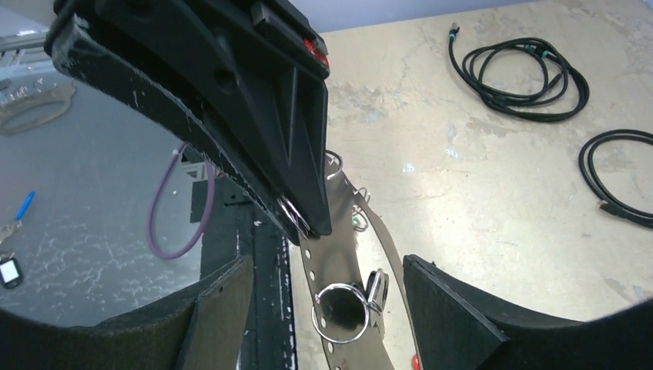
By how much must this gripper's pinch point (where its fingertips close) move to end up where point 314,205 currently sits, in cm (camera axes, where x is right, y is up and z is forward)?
(-0.6, 1.9, 0.7)

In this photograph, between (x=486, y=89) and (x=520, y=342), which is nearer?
(x=520, y=342)

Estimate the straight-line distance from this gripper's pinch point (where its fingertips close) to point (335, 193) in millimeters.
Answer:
37

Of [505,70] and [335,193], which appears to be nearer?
[335,193]

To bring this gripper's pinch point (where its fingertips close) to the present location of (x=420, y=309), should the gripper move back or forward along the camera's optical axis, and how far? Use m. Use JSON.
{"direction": "back", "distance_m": 0.032}

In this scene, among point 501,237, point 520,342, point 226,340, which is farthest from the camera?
point 501,237

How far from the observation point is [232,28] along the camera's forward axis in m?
0.126

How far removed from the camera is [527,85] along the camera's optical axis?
0.539 m

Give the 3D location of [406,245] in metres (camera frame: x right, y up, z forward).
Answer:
(0.092, -0.070, 0.421)

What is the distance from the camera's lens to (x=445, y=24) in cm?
63.4

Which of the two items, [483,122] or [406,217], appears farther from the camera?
[483,122]

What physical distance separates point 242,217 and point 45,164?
0.351m

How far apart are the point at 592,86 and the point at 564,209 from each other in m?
0.245

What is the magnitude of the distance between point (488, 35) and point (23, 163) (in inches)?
32.24

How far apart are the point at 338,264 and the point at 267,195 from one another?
0.045 m

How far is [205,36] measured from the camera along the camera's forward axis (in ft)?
0.367

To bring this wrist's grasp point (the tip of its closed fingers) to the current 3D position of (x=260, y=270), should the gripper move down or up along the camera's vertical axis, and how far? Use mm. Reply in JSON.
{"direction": "down", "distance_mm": 74}

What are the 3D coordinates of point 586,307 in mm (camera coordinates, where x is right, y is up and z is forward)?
(284, -132, 370)

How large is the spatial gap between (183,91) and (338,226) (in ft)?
0.300

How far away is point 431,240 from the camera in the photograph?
0.422 metres

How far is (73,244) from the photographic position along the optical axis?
1.472 feet

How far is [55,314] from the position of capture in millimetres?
403

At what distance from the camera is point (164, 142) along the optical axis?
52.7cm

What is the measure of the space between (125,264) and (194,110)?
0.387 m

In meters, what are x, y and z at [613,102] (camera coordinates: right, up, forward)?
(0.435, 0.135, 0.512)

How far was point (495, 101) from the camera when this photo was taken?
1.696ft

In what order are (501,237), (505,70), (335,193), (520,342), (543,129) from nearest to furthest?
(520,342), (335,193), (501,237), (543,129), (505,70)
